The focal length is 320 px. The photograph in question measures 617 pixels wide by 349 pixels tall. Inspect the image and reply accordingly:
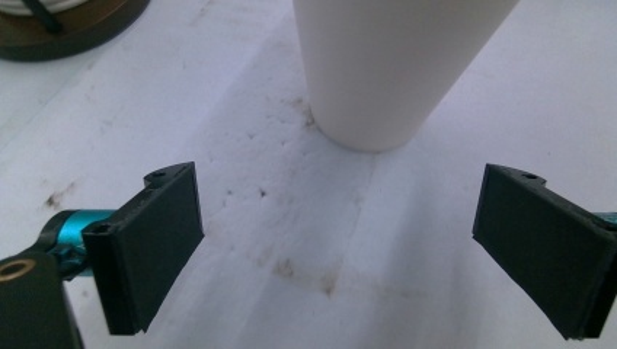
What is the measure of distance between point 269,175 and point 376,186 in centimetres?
4.6

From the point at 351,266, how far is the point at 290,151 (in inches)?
2.19

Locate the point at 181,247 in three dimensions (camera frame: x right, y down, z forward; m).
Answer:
(-0.035, 0.020, 0.087)

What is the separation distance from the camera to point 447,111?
151 millimetres

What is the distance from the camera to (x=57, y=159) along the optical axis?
141 millimetres

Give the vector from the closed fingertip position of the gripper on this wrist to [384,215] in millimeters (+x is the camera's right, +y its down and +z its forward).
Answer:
(21, 9, 15)

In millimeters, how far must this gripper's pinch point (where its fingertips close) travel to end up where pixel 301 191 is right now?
24

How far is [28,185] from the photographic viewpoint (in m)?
0.14

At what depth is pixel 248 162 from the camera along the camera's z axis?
14.0 centimetres

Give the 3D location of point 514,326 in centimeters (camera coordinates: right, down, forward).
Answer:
(7.3, 5.4, 11.1)

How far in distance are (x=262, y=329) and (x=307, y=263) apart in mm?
28

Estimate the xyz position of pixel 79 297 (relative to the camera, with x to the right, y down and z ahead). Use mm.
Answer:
(-74, 39, 101)

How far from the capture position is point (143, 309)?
2.73 inches

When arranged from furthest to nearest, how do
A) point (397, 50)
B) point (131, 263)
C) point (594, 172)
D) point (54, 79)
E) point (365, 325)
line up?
point (54, 79), point (594, 172), point (365, 325), point (397, 50), point (131, 263)

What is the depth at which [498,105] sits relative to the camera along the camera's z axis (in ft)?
0.50

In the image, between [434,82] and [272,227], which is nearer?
[434,82]

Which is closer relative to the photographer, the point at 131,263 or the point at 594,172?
the point at 131,263

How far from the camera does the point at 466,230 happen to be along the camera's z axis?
12.6 centimetres

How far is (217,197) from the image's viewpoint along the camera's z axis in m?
0.13

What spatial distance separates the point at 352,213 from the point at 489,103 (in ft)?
0.29

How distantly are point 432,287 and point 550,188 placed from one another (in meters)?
0.07

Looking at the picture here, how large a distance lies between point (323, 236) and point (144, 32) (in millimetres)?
150

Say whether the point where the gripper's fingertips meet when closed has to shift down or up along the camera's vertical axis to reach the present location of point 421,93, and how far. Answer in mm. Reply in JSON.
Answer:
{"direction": "up", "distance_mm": 35}

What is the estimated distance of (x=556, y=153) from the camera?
14.1 centimetres

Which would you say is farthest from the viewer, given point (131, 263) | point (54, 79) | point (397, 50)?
point (54, 79)

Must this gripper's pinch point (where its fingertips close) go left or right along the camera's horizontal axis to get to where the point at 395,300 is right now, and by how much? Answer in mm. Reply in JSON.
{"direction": "right", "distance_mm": 22}

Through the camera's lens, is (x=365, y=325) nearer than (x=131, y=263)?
No
